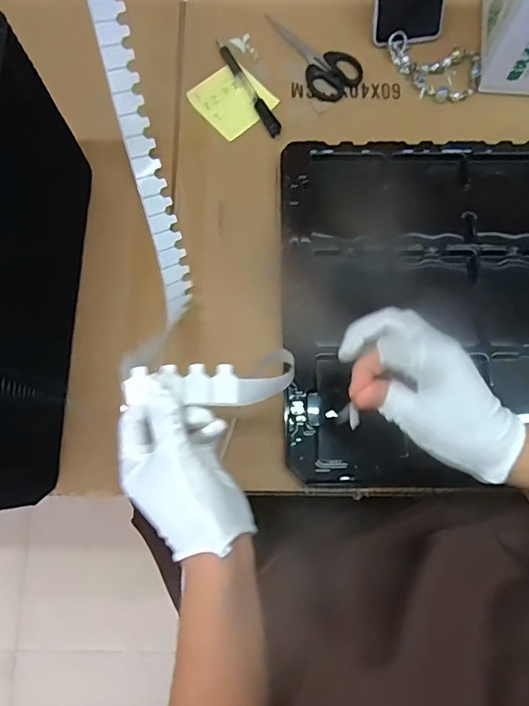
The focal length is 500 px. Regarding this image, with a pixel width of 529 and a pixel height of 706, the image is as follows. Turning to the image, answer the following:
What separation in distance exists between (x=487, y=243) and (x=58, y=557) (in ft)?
3.869

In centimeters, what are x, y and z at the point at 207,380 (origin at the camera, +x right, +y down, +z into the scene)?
(-4.1, 2.0, 36.0)

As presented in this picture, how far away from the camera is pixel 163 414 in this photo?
34.1cm

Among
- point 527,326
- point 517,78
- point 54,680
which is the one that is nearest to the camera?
point 527,326

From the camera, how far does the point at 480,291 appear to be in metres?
0.481

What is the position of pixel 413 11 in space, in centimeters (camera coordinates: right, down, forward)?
(20.1, -46.0, 66.8)

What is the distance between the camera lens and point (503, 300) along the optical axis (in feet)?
1.574

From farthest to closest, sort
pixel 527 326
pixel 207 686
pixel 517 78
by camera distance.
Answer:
pixel 517 78 → pixel 527 326 → pixel 207 686

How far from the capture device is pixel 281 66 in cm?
55.3

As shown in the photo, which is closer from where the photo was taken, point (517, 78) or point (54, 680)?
point (517, 78)

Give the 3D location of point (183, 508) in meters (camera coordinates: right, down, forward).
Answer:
(-0.053, 0.101, 0.321)

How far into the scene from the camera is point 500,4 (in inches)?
20.18

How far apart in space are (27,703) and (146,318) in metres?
1.089

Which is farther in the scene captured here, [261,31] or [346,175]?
[261,31]

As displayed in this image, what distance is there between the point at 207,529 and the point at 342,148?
391 mm

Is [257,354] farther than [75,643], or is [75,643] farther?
[75,643]

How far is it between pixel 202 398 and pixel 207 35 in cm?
44.1

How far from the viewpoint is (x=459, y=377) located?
320 millimetres

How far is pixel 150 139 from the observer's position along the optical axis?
0.508m

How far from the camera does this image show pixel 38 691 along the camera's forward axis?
112.9 cm

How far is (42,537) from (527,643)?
1184 millimetres

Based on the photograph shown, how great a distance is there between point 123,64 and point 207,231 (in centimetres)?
16.8

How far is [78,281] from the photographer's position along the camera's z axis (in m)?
0.494
